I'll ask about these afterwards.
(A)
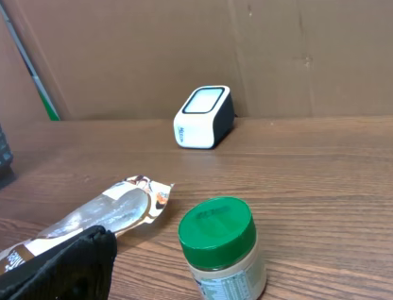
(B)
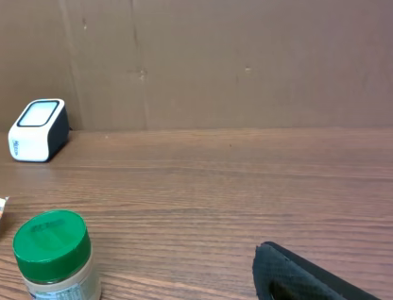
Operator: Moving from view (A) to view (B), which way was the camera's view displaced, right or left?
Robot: Right.
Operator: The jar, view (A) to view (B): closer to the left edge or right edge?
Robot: Left edge.
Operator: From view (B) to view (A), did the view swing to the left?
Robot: Yes.
